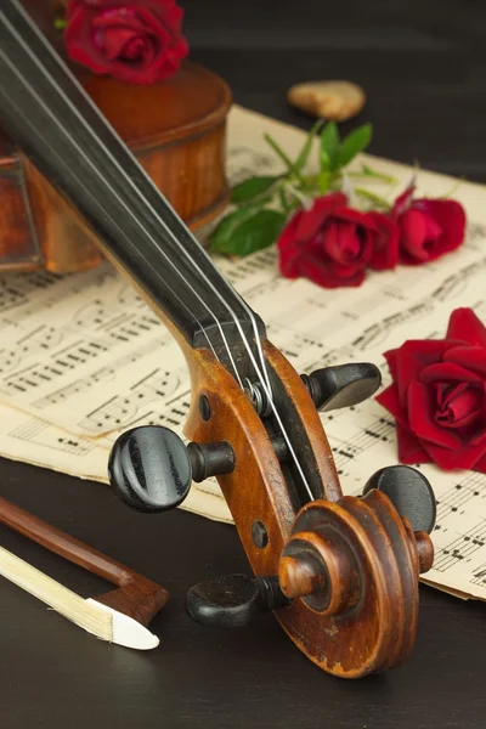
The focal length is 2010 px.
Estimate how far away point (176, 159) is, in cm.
79.8
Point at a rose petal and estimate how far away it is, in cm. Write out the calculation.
Pixel: (327, 272)
Opposite edges: (297, 264), (361, 282)
Apparent size = sqrt((361 - 297)^2 + (282 - 264)^2) = 66 px
True size ≈ 2.8 cm
Depth = focal length * true size / apparent size = 2010 * 2.8 / 66 = 85.3 cm
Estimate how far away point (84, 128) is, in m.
0.76
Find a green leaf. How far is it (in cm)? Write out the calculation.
Pixel: (247, 231)
Opposite edges: (212, 243), (284, 219)
Apparent size = sqrt((284 - 212)^2 + (243 - 219)^2) = 76 px
True size ≈ 3.3 cm
Depth = focal length * true size / apparent size = 2010 * 3.3 / 76 = 87.3 cm
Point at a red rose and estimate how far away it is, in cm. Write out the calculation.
Pixel: (337, 243)
Opposite edges: (277, 246), (397, 239)
Apparent size = sqrt((397 - 277)^2 + (246 - 239)^2) = 120 px
True size ≈ 5.0 cm
Depth = focal length * true size / apparent size = 2010 * 5.0 / 120 = 83.8 cm
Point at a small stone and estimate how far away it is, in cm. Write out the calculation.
Pixel: (328, 99)
Opposite edges: (287, 96), (365, 102)
Apparent size = sqrt((365 - 287)^2 + (102 - 96)^2) = 78 px
True size ≈ 3.9 cm
Depth = focal length * true size / apparent size = 2010 * 3.9 / 78 = 100.5 cm
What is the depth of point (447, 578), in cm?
65.7
